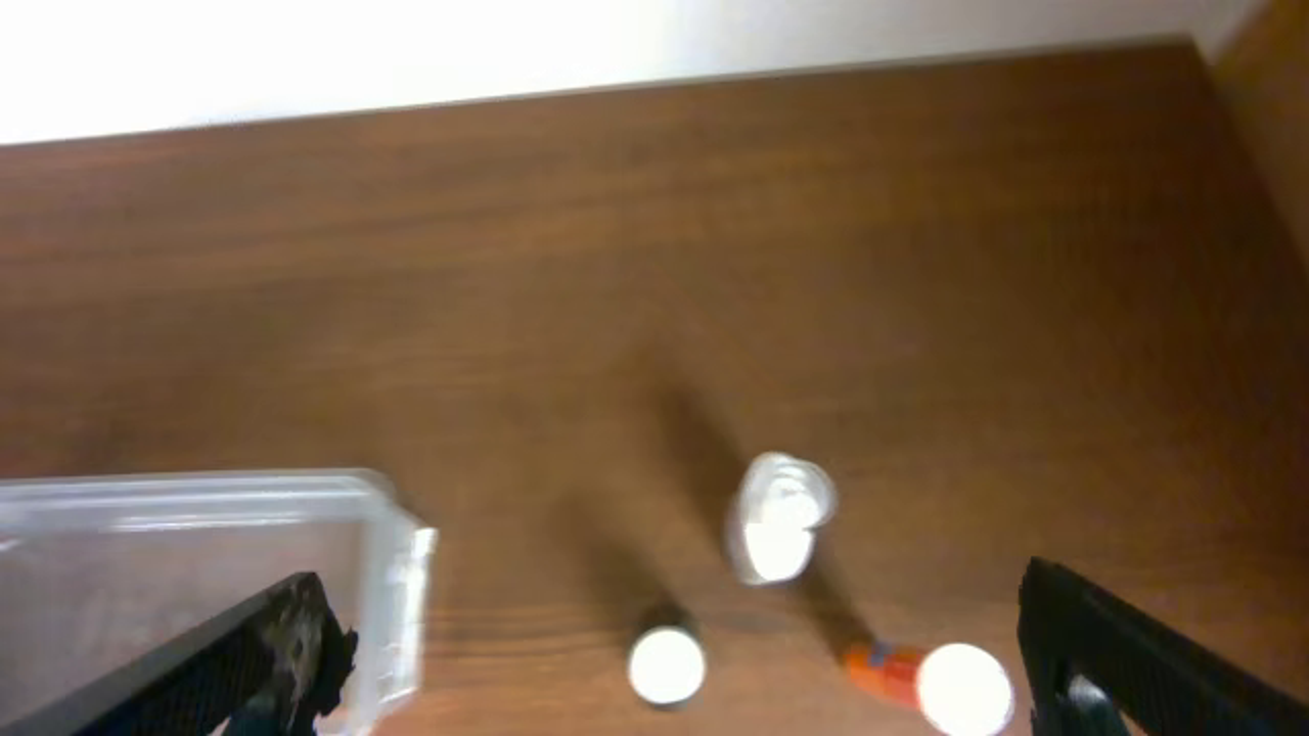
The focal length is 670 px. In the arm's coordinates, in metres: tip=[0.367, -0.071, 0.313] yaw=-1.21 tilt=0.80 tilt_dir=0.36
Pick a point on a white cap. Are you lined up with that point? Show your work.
White cap: at (665, 661)
Going straight down, the gripper lands at: (649, 617)
Error right in the picture ≈ 0.007 m
Error up in the picture ≈ -0.018 m
Picture right, in the arm's axes = (cos(yaw), sin(yaw)) = (cos(-1.21), sin(-1.21)) = (0.353, -0.936)
Picture up, in the arm's axes = (-sin(yaw), cos(yaw)) = (0.936, 0.353)
Move = error right · picture right + error up · picture up = 0.007 · (0.353, -0.936) + (-0.018) · (0.936, 0.353) = (-0.014, -0.013) m
New position = tip + move = (0.367, -0.071) + (-0.014, -0.013) = (0.353, -0.084) m
Distance to move = √((-0.014)² + (-0.013)²) = 0.019 m
Lined up (within 0.02 m)? 0.019 < 0.02, so yes
